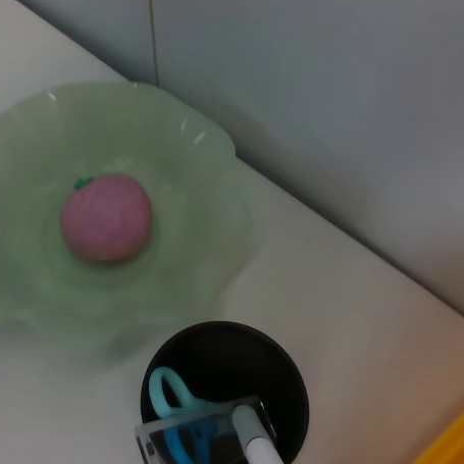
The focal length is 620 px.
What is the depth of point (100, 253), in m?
0.431
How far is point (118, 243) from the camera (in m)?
0.427
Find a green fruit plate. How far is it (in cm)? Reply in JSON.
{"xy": [17, 170], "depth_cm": 48.1}
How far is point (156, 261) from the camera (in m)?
0.457
